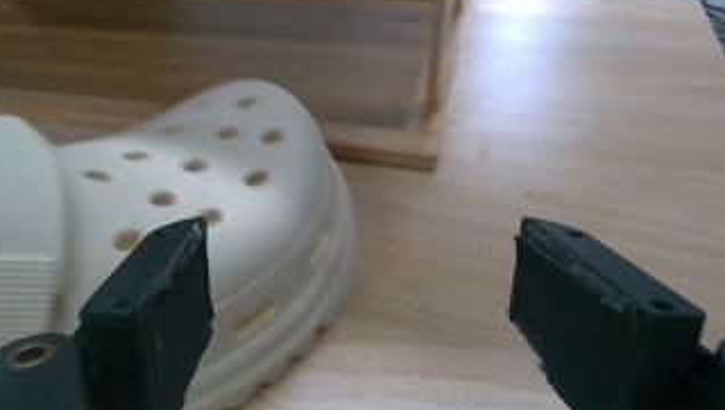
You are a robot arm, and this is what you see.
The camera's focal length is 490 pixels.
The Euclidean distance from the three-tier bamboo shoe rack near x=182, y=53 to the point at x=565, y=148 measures 10.7 inches.
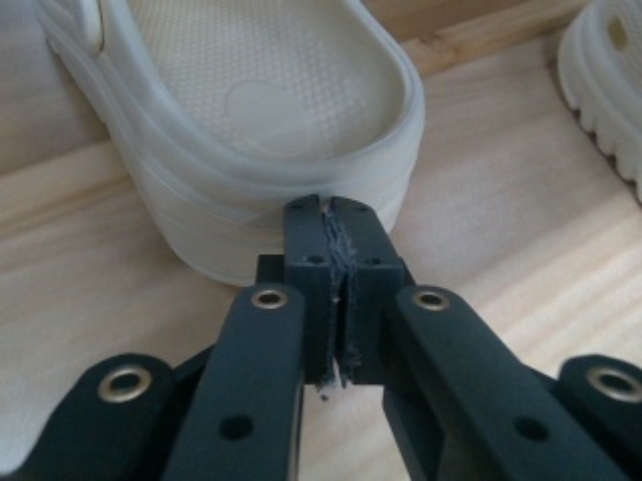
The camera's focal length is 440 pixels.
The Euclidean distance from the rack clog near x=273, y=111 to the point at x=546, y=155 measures 5.0 inches.
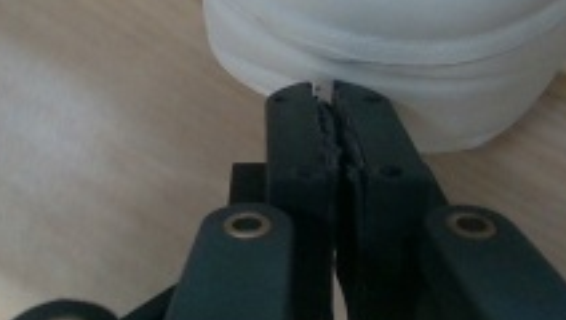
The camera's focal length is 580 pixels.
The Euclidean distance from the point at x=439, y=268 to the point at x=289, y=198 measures 0.8 inches.
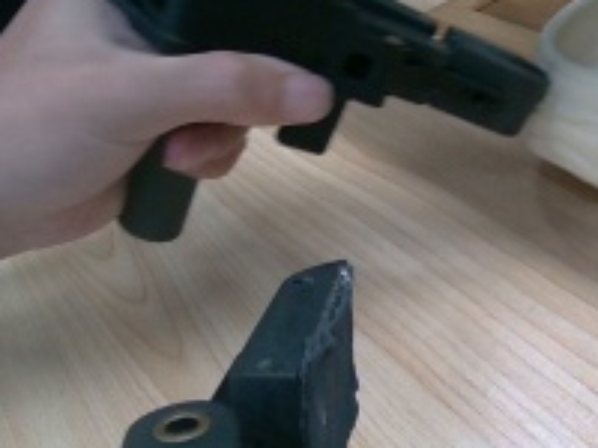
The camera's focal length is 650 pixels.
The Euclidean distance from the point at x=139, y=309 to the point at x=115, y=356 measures 0.9 inches.
